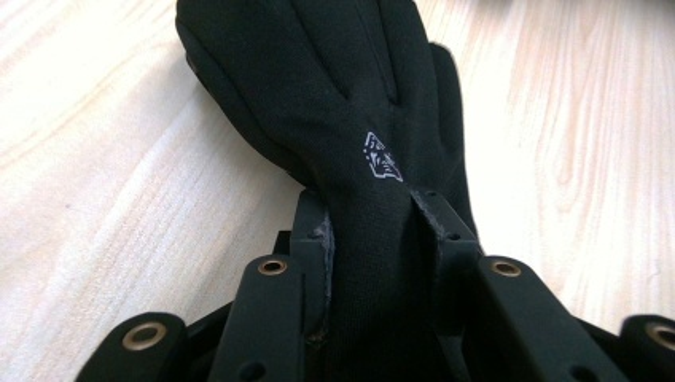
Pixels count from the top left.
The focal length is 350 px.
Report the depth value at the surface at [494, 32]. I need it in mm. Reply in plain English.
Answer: The z-distance from the camera to the surface at [494, 32] is 187 millimeters.
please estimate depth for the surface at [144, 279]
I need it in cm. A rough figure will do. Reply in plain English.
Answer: The surface at [144, 279] sits 11 centimeters from the camera.
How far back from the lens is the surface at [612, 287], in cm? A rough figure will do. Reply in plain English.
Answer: The distance between the lens and the surface at [612, 287] is 15 centimeters.
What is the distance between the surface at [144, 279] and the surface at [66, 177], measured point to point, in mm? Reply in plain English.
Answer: In the real scene, the surface at [144, 279] and the surface at [66, 177] are separated by 43 millimeters, point to point.
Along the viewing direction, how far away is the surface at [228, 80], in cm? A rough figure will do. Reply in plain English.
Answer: The surface at [228, 80] lies at roughly 10 centimeters from the camera.
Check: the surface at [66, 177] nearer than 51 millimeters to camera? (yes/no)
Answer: no
